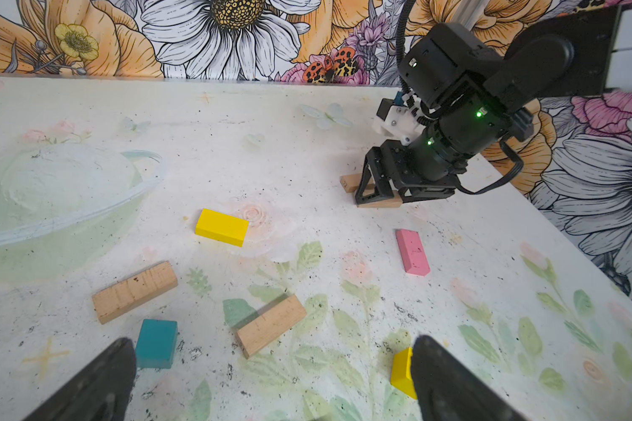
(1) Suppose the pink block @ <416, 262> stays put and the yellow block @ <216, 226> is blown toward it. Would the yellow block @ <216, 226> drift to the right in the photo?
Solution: yes
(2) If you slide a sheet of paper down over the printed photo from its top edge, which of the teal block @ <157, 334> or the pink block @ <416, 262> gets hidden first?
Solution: the pink block
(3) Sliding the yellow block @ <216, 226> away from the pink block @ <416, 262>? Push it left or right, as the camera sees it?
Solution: left
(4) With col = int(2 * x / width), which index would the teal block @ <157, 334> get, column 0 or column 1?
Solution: column 0
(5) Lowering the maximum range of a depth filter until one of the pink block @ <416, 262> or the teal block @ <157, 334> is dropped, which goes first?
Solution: the pink block
